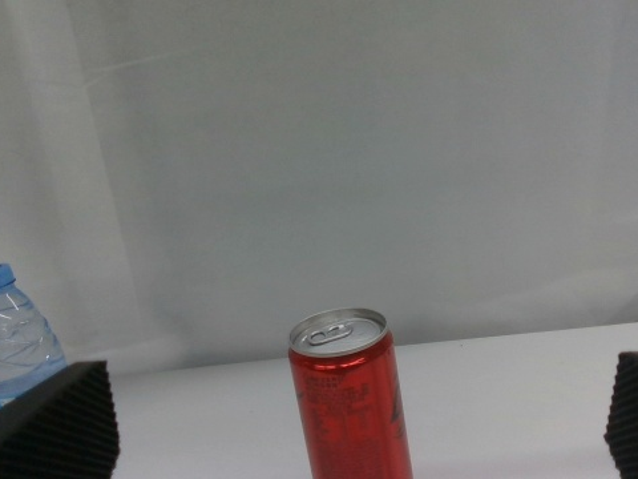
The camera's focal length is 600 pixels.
Tell me how far into the scene the red can located at (350, 391) sits, measured from the camera.
a: 252.9 cm
b: 122.7 cm
c: 28.9 cm
d: 59.6 cm
Answer:
c
Give the depth of the point at (121, 385) relative to the camera.
a: 106.6 cm
b: 63.1 cm
Answer:
b
Would you say the point at (549, 357) lies more than 30 cm from where the camera is?
a: No
b: Yes
Answer:
b
please estimate depth for the point at (126, 335)
a: 64.4 cm
b: 31.3 cm
Answer:
a
What's the camera's distance to the point at (519, 224)?
a: 88.4 cm
b: 207.6 cm
c: 135.4 cm
d: 57.7 cm
Answer:
d
What is the distance between the camera and the point at (291, 318)?
a: 30.1 cm
b: 130.5 cm
c: 271.8 cm
d: 62.7 cm
Answer:
d
Depth estimate for the point at (371, 148), please.
a: 190.8 cm
b: 103.4 cm
c: 56.0 cm
d: 352.1 cm
Answer:
c
